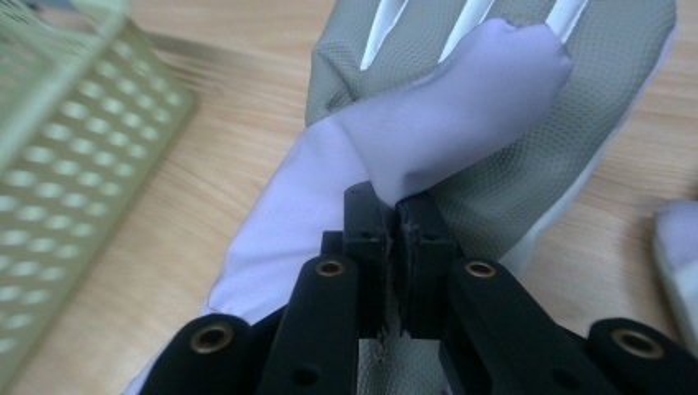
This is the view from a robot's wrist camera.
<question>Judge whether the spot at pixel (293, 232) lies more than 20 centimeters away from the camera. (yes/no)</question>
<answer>No.</answer>
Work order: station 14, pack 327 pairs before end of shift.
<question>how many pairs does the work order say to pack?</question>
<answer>327 pairs</answer>
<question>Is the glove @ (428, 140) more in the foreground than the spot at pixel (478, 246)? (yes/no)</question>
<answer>Yes.</answer>
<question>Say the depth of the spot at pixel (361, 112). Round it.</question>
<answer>Looks like 10 centimeters.</answer>
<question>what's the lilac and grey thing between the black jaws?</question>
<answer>It's a fabric work glove with a textured grey palm.</answer>
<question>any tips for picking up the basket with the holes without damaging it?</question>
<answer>Grip the rim gently, don't squeeze hard.</answer>
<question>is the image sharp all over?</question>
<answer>No, it's a bit soft overall and the left side is noticeably blurry.</answer>
